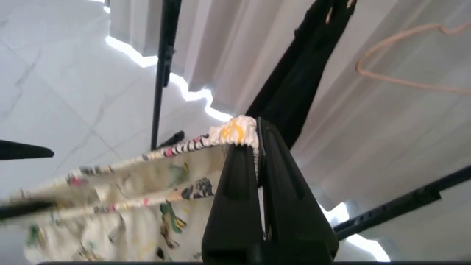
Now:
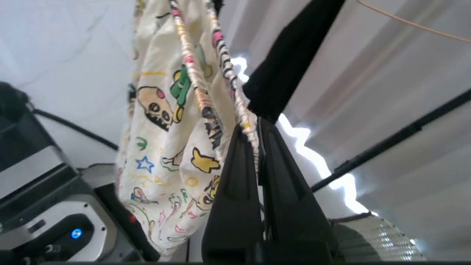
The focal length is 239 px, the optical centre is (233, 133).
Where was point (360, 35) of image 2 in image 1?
[334, 66]
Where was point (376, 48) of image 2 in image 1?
[353, 78]
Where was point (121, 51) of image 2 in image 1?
[61, 106]
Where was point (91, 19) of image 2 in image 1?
[19, 71]
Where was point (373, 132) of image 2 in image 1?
[360, 164]
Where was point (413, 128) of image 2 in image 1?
[430, 195]
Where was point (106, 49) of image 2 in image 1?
[41, 107]
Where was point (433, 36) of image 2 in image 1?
[413, 64]
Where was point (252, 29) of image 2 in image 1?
[213, 63]
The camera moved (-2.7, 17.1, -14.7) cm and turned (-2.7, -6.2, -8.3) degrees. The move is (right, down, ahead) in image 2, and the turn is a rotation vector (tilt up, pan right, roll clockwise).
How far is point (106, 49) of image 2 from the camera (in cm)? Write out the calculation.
In image 1: (41, 107)
Lens distortion: small
With the camera's turn undone = (41, 107) rotated by (2.7, 6.2, 8.3) degrees = (85, 74)
Disparity in y = 74 - 49 = 25 px
Pixels from centre = 74 - 133 = -59 px
Depth = (focal length × move down - pixels from centre × move ahead) / disparity = (239 × 17.1 - (-59) × (-14.7)) / 25 = (4086.9 - 867.3) / 25 = 3219.6 / 25 = 128.8 cm
